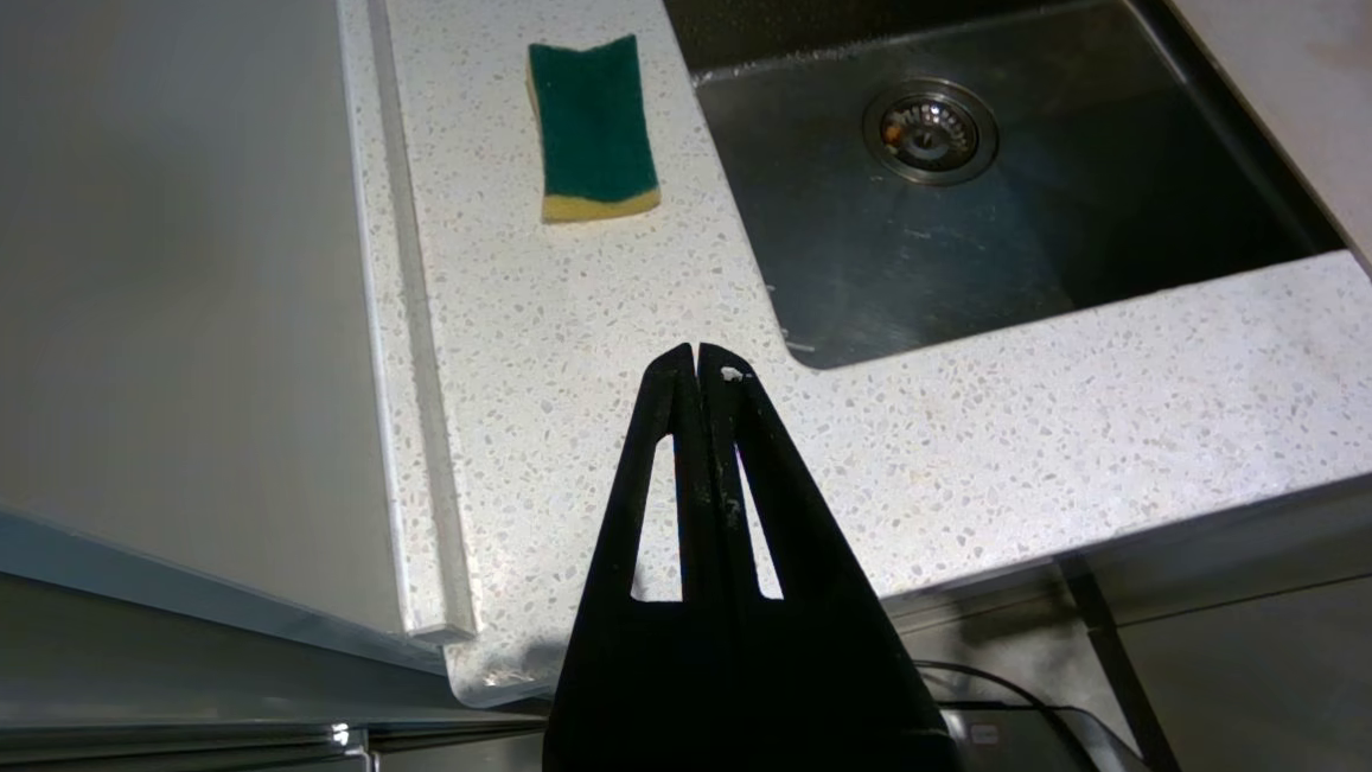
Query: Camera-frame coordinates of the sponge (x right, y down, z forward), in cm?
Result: (-2.6, -16.3, 39.1)
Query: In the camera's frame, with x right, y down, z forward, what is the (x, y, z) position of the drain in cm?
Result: (25.9, -24.3, 67.5)
